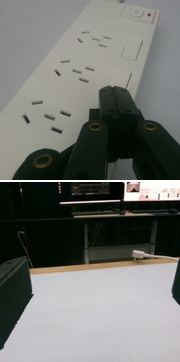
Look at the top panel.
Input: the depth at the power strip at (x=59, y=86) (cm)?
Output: The range from the camera to the power strip at (x=59, y=86) is 13.4 cm.
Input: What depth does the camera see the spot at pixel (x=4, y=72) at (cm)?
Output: In camera coordinates, the spot at pixel (x=4, y=72) has a depth of 17.8 cm.
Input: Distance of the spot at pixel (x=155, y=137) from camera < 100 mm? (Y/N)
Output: Y.
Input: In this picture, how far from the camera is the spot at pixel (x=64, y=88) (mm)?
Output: Measured from the camera, the spot at pixel (x=64, y=88) is 132 mm away.
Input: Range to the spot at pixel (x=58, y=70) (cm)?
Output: Looking through the camera, the spot at pixel (x=58, y=70) is about 14.4 cm away.
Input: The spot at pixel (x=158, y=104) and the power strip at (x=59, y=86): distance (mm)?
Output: The 3D distance between the spot at pixel (x=158, y=104) and the power strip at (x=59, y=86) comes to 92 mm.
